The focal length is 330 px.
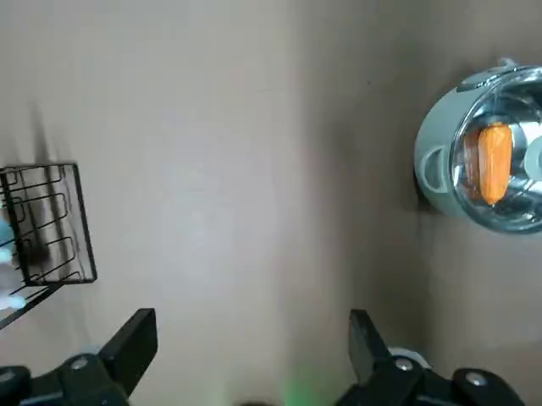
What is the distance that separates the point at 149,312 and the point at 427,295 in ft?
2.096

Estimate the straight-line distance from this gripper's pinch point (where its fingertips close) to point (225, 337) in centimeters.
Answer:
55.9

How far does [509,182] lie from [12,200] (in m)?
0.873

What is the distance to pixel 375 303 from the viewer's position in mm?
654

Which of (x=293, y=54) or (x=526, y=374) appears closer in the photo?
(x=293, y=54)

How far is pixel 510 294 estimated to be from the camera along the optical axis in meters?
0.657

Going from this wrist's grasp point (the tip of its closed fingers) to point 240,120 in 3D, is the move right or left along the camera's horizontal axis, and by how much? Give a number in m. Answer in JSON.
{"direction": "left", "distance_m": 0.049}

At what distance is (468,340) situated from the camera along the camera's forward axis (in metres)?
0.675

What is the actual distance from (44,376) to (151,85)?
21.64 inches

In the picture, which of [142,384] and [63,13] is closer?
[63,13]

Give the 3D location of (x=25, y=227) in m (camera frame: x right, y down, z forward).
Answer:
(-0.460, 0.038, 0.608)

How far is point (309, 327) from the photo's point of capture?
2.175 ft

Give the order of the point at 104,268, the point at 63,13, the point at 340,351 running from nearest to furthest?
the point at 63,13 → the point at 104,268 → the point at 340,351

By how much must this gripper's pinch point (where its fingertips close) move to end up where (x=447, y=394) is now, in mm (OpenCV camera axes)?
(57, 2, -65)

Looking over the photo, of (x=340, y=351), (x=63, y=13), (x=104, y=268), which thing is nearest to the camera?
(x=63, y=13)

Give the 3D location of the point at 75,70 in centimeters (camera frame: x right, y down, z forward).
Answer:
(-33.5, -23.4, 55.5)

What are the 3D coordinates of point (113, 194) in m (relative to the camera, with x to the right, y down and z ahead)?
(-0.292, -0.023, 0.600)

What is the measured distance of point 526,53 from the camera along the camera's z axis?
0.565 meters

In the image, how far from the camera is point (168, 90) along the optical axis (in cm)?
56.4

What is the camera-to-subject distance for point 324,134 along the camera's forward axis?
58.6cm

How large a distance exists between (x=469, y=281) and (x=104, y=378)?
72.0 centimetres

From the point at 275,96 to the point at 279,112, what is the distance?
0.029 meters

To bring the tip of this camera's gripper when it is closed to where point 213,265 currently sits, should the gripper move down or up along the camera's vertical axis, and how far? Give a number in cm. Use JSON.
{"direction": "down", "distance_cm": 6.0}

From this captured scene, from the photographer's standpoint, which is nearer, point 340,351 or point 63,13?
point 63,13

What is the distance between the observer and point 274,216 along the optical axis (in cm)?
61.4

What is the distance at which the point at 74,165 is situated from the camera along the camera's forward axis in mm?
586

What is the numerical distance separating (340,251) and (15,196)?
0.609 m
